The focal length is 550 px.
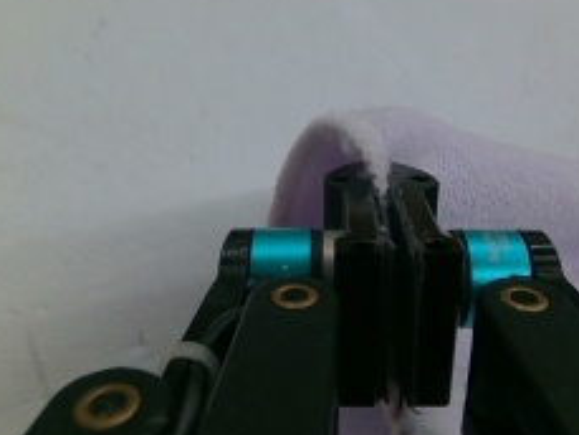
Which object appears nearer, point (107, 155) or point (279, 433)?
point (279, 433)

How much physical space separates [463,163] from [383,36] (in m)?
0.083

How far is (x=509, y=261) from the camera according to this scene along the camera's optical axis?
81 millimetres

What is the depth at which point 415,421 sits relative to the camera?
0.090 m

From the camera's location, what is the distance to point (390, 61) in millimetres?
219

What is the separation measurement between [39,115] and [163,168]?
38 millimetres

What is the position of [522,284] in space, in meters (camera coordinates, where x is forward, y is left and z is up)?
(0.073, -0.031, -0.009)

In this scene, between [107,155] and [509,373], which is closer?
[509,373]

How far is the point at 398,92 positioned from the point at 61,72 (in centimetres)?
11.9

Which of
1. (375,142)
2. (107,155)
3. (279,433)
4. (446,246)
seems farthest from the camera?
(107,155)

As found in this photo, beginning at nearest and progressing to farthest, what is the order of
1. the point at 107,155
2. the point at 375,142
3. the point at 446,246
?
the point at 446,246
the point at 375,142
the point at 107,155

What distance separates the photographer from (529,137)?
0.716 ft

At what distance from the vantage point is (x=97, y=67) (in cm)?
17.6

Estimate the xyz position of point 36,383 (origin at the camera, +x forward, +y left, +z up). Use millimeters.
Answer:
(124, 54, -36)

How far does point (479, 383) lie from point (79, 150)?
126mm

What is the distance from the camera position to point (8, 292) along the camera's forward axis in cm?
13.2

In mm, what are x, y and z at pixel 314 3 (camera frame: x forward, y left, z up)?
(226, -11, 90)

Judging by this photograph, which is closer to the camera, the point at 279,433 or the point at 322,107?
the point at 279,433

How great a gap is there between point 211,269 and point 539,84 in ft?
0.587

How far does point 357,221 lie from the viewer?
0.087 metres

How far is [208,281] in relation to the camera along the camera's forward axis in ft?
0.484

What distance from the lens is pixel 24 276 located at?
0.443 ft
